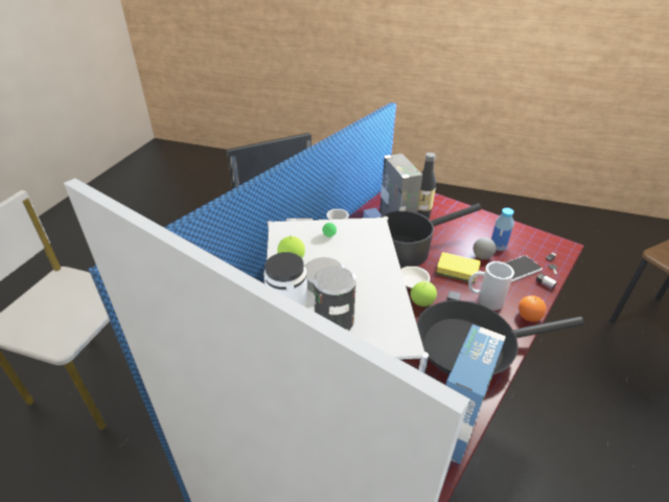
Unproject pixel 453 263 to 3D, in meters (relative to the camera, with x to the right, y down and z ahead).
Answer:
(0.346, 0.035, 1.355)

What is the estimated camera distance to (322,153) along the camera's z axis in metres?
1.395

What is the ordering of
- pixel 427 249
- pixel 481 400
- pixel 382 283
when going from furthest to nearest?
1. pixel 427 249
2. pixel 382 283
3. pixel 481 400

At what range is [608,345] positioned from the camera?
2326mm

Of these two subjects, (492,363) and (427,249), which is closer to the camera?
(492,363)

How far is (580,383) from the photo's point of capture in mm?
2148

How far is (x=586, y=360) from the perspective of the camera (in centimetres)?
225.3

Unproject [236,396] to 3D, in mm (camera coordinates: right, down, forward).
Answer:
(-163, 244, 776)

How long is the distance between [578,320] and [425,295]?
365 millimetres

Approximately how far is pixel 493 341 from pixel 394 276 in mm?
232

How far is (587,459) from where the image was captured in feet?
6.104

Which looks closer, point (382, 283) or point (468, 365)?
point (468, 365)

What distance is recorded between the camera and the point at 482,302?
4.113 feet

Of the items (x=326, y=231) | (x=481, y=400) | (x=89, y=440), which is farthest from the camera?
(x=89, y=440)

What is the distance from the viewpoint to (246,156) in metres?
2.169

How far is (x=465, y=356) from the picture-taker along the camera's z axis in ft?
2.753

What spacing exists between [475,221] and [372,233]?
626 millimetres

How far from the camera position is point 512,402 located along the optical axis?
2066mm

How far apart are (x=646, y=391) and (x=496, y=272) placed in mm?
1435

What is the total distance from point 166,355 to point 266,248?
20.24 inches

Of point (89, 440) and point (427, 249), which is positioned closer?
point (427, 249)

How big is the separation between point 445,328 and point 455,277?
0.208 metres

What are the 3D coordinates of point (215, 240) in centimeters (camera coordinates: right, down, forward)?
(-29.7, -2.7, 116.2)
